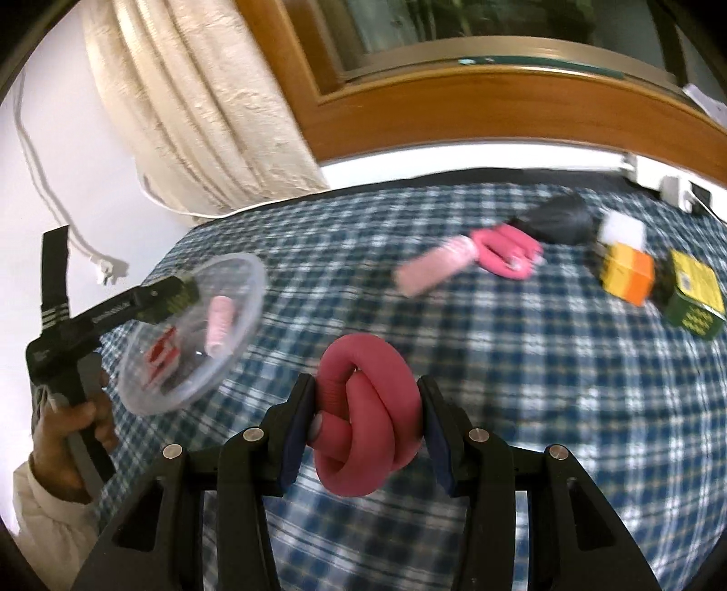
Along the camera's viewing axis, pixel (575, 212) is 18.2 cm out.
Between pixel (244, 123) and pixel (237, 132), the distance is 2.9 cm.
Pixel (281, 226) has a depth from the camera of 42.6 cm.
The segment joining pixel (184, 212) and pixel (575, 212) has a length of 77.9 cm.
